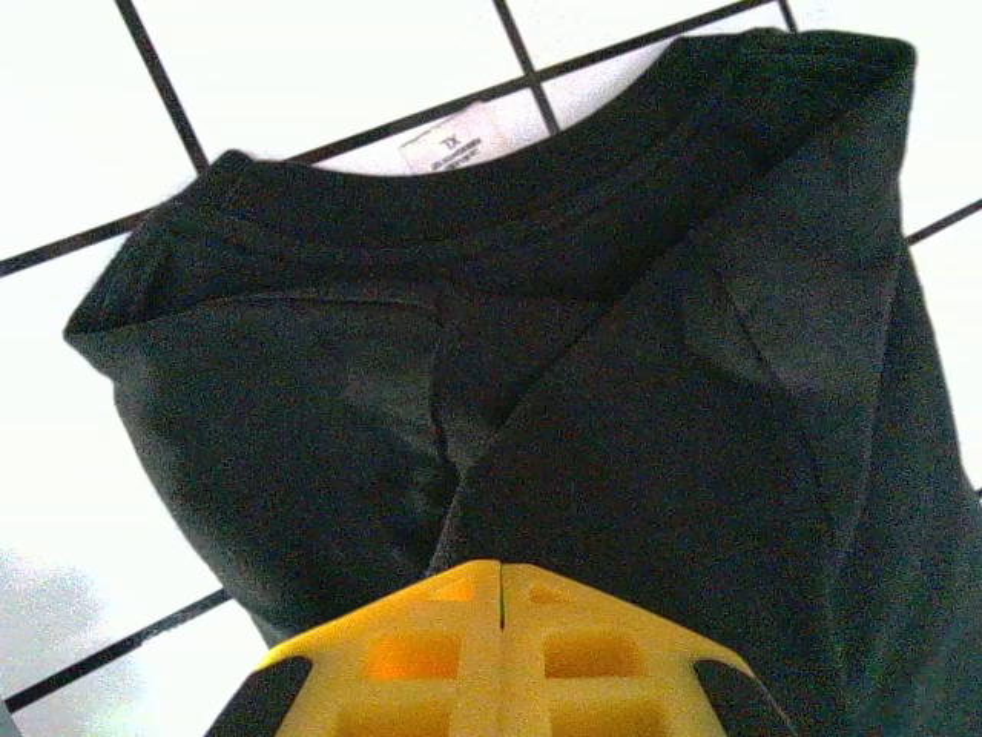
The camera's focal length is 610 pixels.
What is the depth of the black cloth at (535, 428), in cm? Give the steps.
Real size ≈ 24.3 cm
Edge pixels: (156, 484), (939, 370)
Size in pixels = √((939 - 156)² + (484 - 370)²) = 791 px
Depth = focal length × real size / size in pixels = 610 × 24.3 / 791 = 18.7 cm
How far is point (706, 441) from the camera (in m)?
0.17
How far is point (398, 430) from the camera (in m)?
0.17
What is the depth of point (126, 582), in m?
0.16
